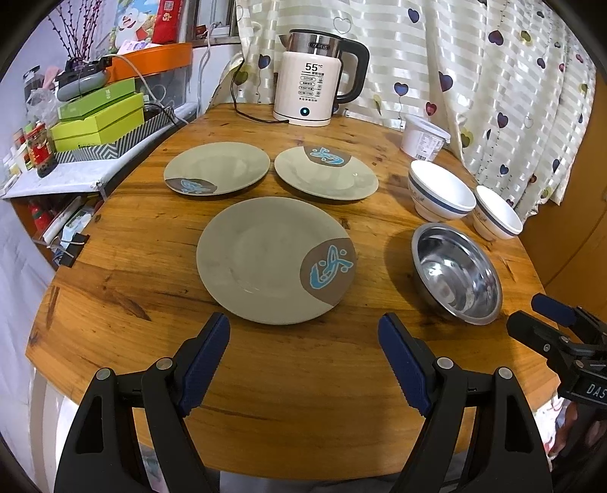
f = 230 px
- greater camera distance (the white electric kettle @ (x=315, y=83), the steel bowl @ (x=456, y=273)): white electric kettle
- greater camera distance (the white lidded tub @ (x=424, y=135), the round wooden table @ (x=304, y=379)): white lidded tub
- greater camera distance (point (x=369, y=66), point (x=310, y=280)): point (x=369, y=66)
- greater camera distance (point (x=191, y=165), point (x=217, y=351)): point (x=191, y=165)
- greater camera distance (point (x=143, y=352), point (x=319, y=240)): point (x=319, y=240)
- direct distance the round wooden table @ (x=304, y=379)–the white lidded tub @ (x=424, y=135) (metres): 0.509
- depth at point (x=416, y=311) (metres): 0.206
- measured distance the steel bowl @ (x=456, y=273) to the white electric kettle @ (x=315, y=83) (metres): 0.455
